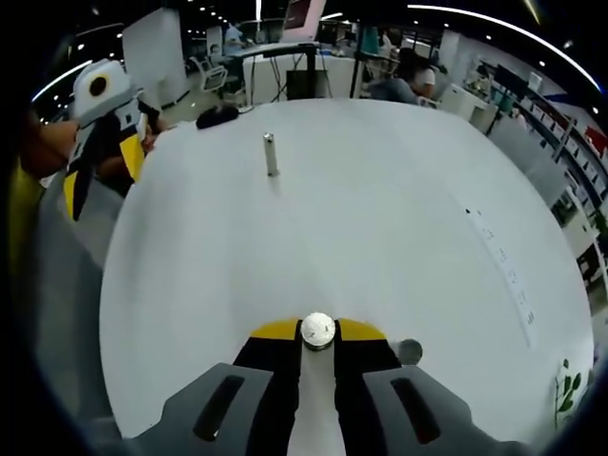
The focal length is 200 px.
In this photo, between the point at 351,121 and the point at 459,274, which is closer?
the point at 459,274

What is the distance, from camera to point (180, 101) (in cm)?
291.5

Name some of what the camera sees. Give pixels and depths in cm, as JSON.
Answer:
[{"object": "pin", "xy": [271, 155], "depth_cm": 25.1}]

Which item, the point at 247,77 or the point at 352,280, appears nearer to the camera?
the point at 352,280

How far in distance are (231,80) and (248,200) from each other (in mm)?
2919

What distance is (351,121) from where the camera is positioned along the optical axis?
0.41 meters

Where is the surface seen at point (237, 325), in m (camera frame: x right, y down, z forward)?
(-0.069, 0.086, 0.163)

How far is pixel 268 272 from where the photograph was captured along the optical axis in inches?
7.75

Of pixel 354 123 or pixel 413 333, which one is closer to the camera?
pixel 413 333

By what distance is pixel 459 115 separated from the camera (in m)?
2.11

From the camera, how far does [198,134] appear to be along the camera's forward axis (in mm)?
373

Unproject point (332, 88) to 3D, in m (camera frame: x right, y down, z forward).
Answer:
(0.198, -1.415, 1.621)

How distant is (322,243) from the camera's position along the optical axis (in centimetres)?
21.9

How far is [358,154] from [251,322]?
0.992 ft

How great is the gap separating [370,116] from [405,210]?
0.33 m

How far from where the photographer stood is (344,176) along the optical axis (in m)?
0.29

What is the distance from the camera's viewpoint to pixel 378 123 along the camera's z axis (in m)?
0.42

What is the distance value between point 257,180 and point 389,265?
206 millimetres
